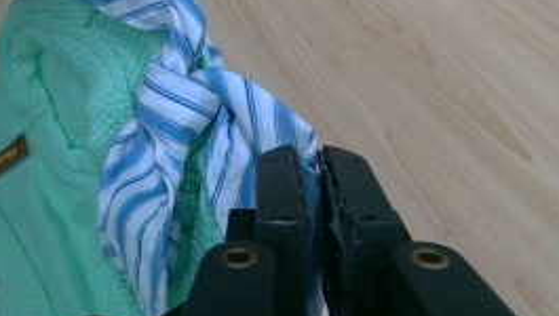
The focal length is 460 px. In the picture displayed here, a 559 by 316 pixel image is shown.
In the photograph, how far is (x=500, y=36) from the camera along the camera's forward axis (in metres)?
0.261

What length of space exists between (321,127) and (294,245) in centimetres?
15.9

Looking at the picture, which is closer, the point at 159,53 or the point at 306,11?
the point at 159,53

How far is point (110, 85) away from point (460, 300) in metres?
0.088

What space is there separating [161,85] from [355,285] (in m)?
0.056

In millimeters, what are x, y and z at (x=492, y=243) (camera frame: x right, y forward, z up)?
(97, 211, -39)

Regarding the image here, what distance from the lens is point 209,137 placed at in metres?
0.098

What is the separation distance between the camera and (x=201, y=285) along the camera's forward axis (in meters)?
0.062

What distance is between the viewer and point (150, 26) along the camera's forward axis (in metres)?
0.108

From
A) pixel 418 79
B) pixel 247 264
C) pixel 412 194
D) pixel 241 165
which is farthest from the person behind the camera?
pixel 418 79

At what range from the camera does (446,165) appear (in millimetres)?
225

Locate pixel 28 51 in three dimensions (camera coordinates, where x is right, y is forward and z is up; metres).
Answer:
(-0.071, 0.127, 0.030)

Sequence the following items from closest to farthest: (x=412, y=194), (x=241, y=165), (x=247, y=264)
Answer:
1. (x=247, y=264)
2. (x=241, y=165)
3. (x=412, y=194)

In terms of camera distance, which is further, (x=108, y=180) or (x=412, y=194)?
(x=412, y=194)

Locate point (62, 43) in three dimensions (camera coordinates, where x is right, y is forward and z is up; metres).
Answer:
(-0.057, 0.117, 0.030)

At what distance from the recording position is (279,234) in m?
0.073

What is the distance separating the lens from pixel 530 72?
9.94 inches

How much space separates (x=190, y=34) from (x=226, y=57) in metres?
0.140

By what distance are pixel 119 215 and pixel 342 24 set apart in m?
0.193

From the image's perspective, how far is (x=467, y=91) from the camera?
9.59 inches

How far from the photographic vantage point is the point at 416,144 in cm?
22.8
